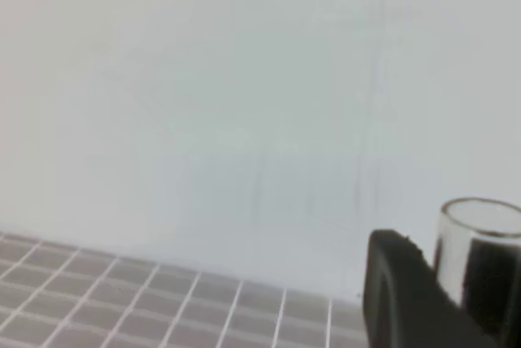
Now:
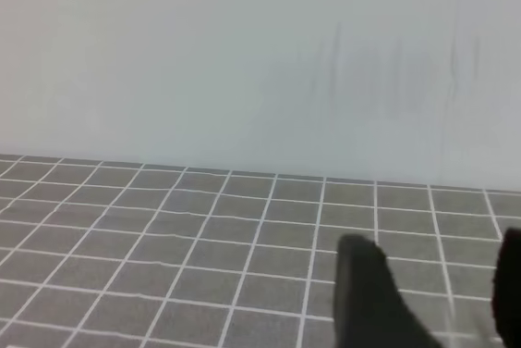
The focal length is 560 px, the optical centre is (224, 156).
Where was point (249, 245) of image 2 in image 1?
[157, 346]
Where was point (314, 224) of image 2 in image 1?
[221, 329]
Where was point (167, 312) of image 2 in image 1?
out of view
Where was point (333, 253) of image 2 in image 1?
out of view
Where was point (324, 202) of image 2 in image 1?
[236, 306]
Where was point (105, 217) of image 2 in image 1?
[32, 300]
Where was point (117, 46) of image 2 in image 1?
[69, 142]
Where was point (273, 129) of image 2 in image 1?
[201, 232]
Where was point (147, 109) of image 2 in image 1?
[89, 199]
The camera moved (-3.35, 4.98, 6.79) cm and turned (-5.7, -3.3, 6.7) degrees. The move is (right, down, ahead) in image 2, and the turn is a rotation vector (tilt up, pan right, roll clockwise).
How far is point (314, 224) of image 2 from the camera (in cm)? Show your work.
Match in image 1: (221, 329)
Lens distortion: small
Without the rotation = (221, 329) rotated by (5.7, 3.3, -6.7) degrees = (269, 267)
Shift in x = 269 - 314 = -45 px
Pixels from centre = 269 - 224 = 45 px
Depth = (focal length * move right - pixels from centre * move ahead) / shift = (560 * (-3.35) - 45 * 6.79) / (-45) = (-1876 - 305.55) / (-45) = -2181.55 / (-45) = 48.5 cm
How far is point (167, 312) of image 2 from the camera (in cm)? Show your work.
Match in image 1: out of view, so can't triangulate
Depth by eye ~ 38.8 cm
